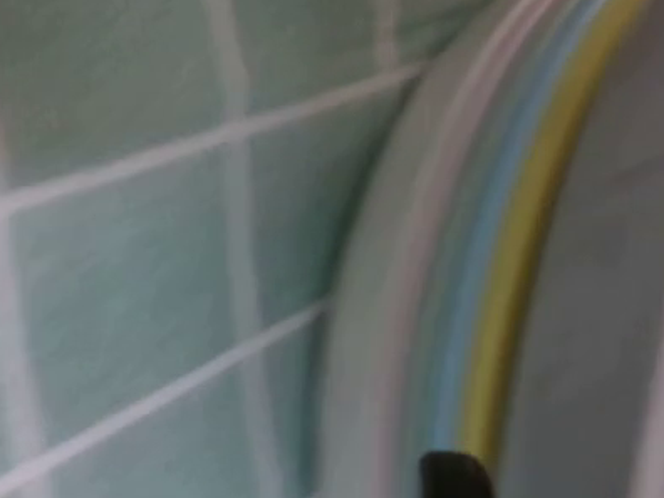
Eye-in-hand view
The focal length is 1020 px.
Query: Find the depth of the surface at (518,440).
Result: 16.8 cm
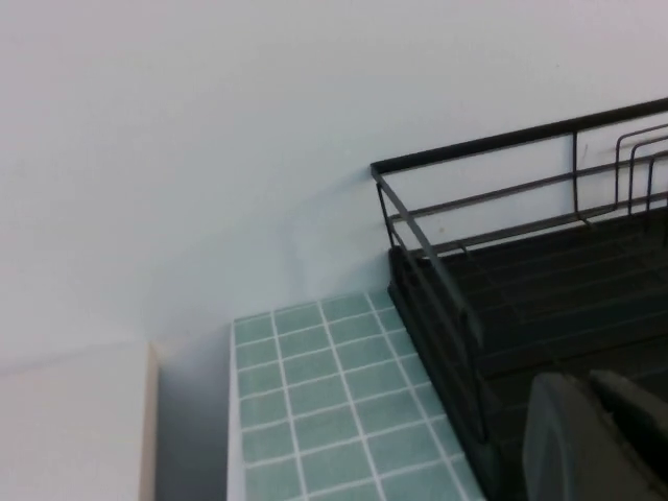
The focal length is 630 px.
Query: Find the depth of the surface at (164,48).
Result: 54.5 cm
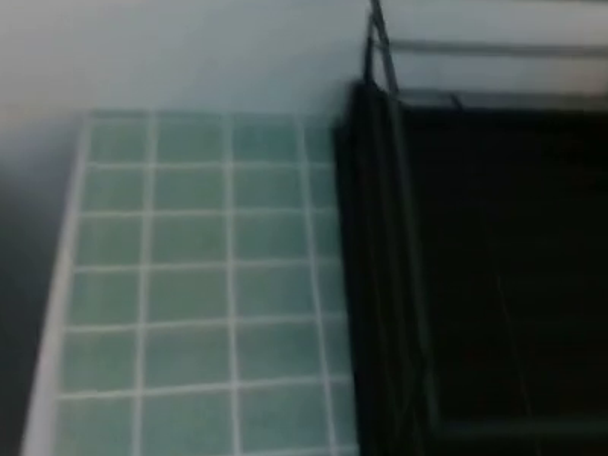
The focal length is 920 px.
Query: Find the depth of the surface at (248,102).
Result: 65.6 cm
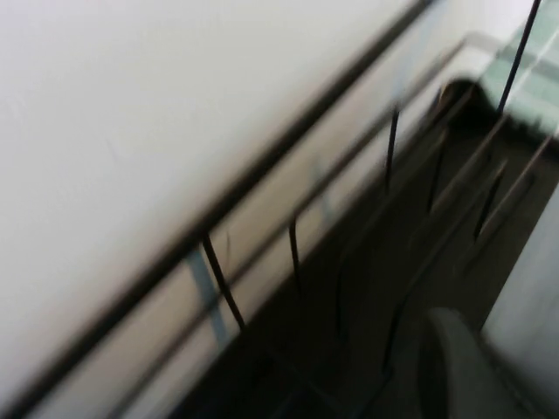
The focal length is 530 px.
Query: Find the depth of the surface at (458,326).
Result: 10.4 cm
